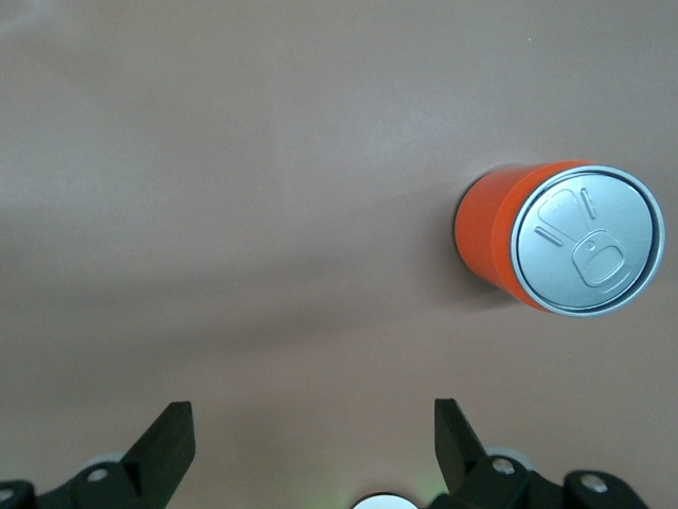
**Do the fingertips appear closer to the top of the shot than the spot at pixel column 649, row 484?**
Yes.

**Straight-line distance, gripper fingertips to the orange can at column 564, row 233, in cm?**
Looks like 38.2 cm.

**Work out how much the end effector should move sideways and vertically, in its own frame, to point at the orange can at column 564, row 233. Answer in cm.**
The gripper should go 25.3 cm to the right and 5.1 cm up.

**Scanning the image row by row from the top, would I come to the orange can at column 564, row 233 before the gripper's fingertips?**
Yes.

